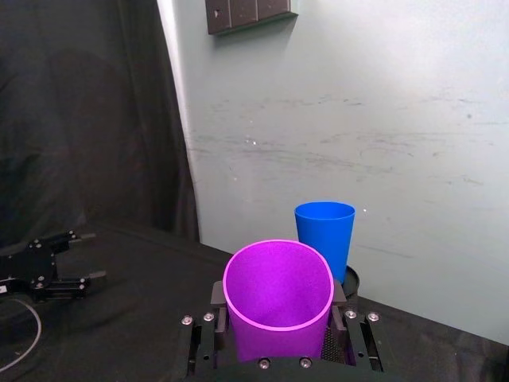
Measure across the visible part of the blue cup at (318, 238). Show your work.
Real size: about 5.4 cm
Endpoints: (297, 235), (350, 244)
Size in the image = sqrt((350 - 297)^2 + (244 - 235)^2) = 54 px
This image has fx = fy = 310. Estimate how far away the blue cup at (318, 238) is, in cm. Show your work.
Distance = focal length * real size / size in the image = 310 * 5.4 / 54 = 31.0 cm
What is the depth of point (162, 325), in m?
0.43
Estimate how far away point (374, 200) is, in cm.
69.8
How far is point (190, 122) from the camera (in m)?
1.05
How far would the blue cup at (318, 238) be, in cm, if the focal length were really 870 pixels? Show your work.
Distance = focal length * real size / size in the image = 870 * 5.4 / 54 = 87.0 cm
